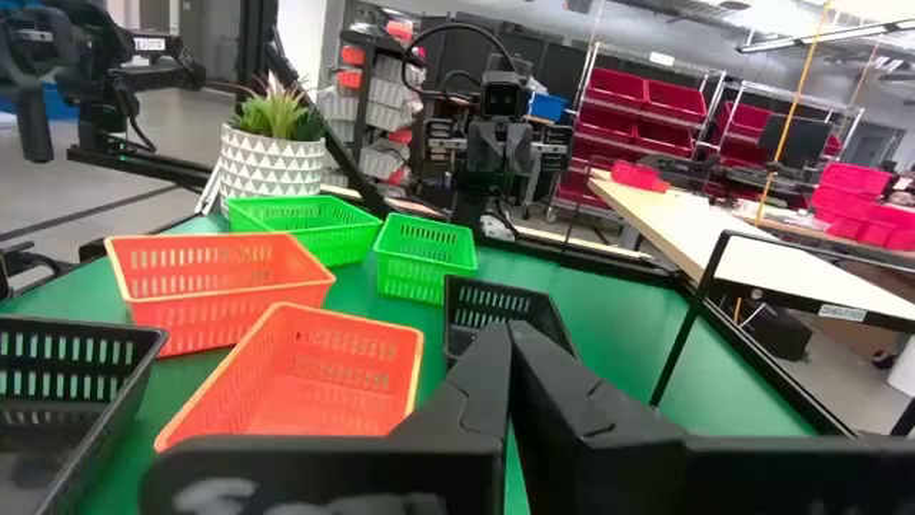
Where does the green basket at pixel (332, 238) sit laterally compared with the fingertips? 15.6 centimeters to the left
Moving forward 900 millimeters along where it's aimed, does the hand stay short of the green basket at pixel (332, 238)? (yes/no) No
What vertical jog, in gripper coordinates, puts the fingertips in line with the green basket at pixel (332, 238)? 10.2 centimeters down
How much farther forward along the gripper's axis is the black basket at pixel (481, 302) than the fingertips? Approximately 33.1 centimeters
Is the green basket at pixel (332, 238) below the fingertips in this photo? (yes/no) No
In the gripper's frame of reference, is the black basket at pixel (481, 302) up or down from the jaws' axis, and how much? 14.8 centimeters down
